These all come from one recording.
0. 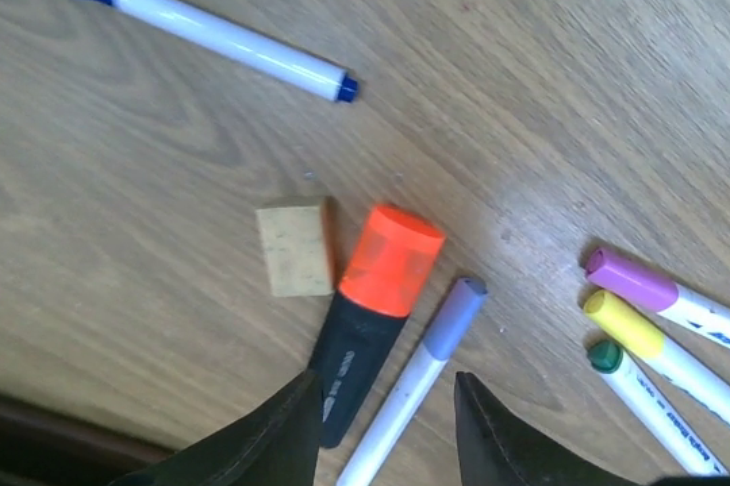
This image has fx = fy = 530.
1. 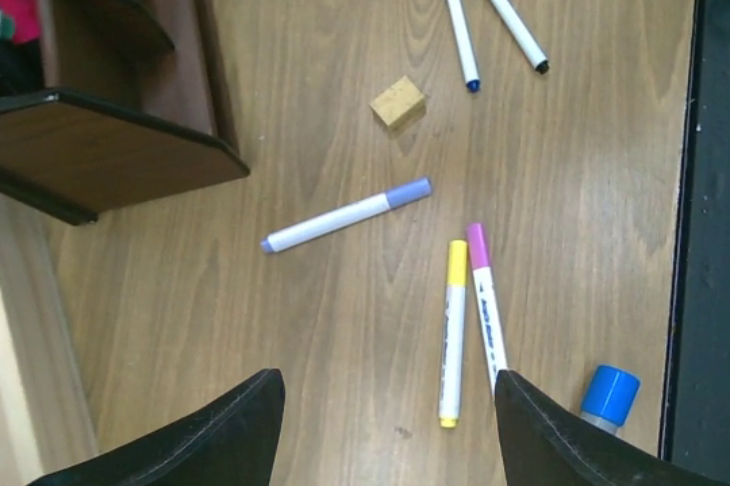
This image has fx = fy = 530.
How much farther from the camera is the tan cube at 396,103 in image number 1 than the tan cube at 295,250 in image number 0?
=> 18.3 centimeters
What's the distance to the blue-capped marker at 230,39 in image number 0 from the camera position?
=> around 15.4 centimeters
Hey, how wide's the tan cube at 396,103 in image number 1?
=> around 3.5 centimeters
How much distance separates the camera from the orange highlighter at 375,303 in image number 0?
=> around 18.2 centimeters
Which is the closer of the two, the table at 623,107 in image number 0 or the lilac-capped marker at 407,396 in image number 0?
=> the table
